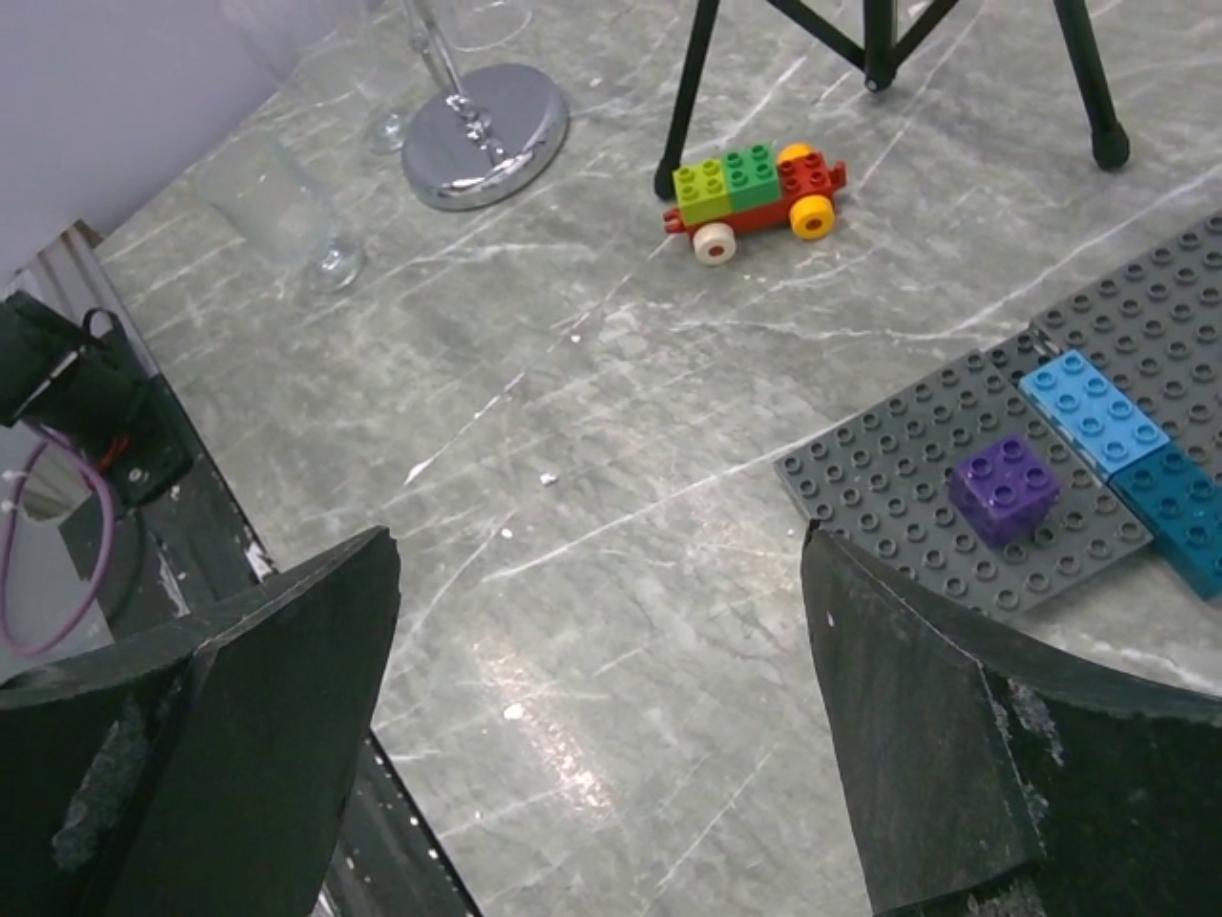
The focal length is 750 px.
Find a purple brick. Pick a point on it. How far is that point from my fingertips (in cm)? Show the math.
Where the fingertips would meet: at (598, 547), depth ≈ 14.9 cm
Purple brick: at (1007, 488), depth ≈ 32.9 cm
Ahead = object depth − fingertip depth = 32.9 − 14.9 = 18.0 cm
Right of the fingertips ≈ 17.4 cm
Down from the fingertips ≈ -0.4 cm
Distance = √(ahead² + right² + down²) = √(18.0² + 17.4² + (-0.4)²) = 25.0 cm
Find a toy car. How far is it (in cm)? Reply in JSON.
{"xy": [755, 191], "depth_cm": 46.8}
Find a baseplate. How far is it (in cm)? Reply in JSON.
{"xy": [917, 497], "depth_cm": 37.9}
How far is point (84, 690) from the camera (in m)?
0.07
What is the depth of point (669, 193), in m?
0.54
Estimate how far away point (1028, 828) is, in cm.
6.5
